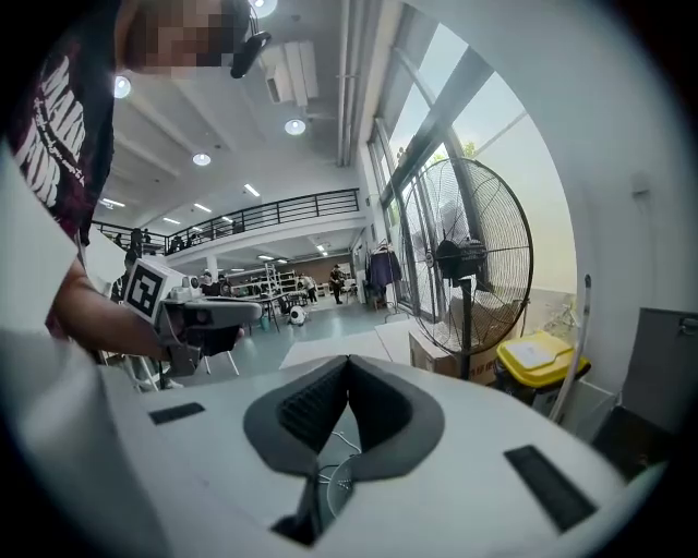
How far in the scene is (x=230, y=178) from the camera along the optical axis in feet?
13.792

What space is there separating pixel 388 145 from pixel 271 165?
3.666m

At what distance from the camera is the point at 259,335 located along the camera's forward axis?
3131mm

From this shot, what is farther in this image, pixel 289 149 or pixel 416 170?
pixel 289 149

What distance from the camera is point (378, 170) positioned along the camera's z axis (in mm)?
3804

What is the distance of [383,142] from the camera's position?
2910 millimetres

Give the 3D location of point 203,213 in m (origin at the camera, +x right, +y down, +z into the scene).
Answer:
(-4.989, -2.124, 4.427)

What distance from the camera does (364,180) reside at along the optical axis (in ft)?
13.362

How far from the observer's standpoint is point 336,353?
204.2 cm

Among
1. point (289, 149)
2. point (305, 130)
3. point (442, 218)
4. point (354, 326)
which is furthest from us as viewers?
point (289, 149)

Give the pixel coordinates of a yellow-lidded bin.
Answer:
(542, 356)

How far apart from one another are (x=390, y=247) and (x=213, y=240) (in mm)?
5536

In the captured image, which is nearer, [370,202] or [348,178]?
[370,202]

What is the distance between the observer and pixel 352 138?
3915 millimetres

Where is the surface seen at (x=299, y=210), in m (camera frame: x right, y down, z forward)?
(-1.485, -1.984, 4.849)

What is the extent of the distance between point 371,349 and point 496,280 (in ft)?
5.285

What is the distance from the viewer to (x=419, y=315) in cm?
286.7

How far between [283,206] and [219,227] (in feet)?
7.801
